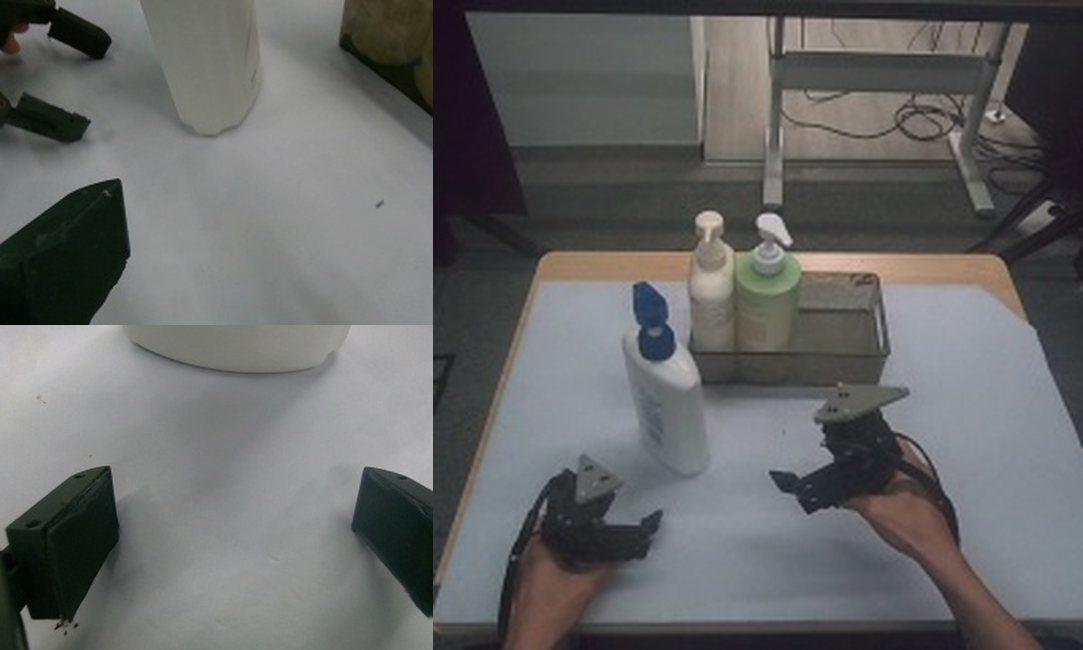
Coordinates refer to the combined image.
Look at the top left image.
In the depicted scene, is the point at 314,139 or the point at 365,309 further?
the point at 314,139

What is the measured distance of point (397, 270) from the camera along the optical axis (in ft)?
0.54

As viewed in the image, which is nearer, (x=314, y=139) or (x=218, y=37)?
(x=218, y=37)

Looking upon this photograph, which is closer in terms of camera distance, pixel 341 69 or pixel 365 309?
pixel 365 309

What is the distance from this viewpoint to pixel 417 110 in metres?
0.22

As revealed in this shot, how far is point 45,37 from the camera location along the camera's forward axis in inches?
12.66

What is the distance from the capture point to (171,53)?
0.19 m

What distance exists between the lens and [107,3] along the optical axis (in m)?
0.34

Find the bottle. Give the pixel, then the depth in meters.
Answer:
(201, 52), 0.186 meters

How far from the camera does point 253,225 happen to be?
192mm

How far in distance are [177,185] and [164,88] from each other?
0.282 ft

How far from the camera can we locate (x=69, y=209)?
0.242 feet

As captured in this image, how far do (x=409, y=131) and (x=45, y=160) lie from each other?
239 mm

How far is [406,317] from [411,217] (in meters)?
0.05

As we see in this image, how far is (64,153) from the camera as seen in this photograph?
24.4 centimetres

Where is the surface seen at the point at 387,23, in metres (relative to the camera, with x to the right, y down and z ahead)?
(0.108, -0.089, 0.208)

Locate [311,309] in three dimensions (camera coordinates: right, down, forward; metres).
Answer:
(0.046, 0.072, 0.162)

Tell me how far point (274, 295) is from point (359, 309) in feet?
0.14
